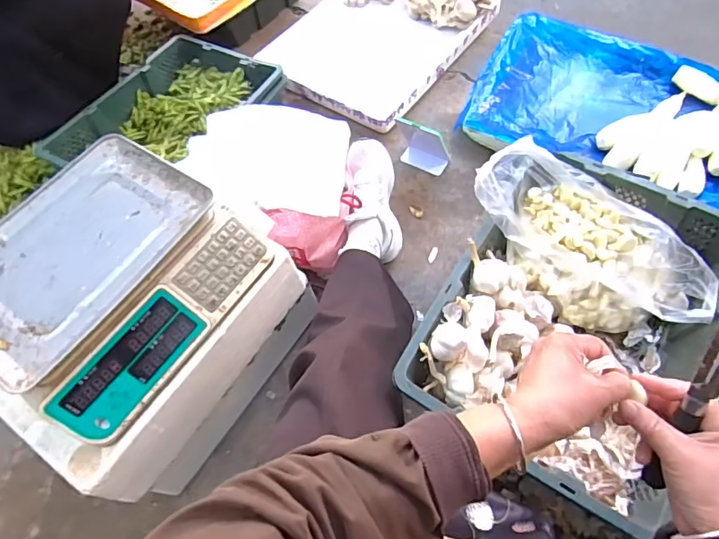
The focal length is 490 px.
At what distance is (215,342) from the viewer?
72.8cm

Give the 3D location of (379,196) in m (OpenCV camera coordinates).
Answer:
(0.041, -0.145, 0.958)

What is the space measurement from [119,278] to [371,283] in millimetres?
367

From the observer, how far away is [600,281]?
28.24 inches

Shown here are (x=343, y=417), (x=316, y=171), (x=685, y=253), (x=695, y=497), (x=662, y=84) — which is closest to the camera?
(x=695, y=497)

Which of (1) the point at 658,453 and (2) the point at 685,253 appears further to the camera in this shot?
(2) the point at 685,253

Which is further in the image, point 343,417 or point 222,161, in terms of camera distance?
point 222,161

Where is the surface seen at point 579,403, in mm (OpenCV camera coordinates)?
(172, 103, 383)

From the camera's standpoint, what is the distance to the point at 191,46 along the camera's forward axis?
1284mm

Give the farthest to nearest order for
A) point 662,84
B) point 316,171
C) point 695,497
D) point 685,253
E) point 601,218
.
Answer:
point 662,84
point 316,171
point 601,218
point 685,253
point 695,497

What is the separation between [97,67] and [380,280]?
2.828 ft

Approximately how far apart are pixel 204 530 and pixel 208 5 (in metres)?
1.317

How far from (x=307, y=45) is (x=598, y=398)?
1263 millimetres

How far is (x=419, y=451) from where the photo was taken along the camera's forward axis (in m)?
0.360

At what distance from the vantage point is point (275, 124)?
90.4 centimetres

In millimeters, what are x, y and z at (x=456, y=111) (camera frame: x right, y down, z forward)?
(254, -415, 1236)

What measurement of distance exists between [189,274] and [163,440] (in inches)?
9.14

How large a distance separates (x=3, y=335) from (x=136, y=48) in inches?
43.81

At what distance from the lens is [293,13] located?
1550 millimetres

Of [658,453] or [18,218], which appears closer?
[658,453]

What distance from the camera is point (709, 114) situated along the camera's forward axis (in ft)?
3.402

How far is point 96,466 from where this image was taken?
0.661 meters

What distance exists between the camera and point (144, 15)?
61.17 inches
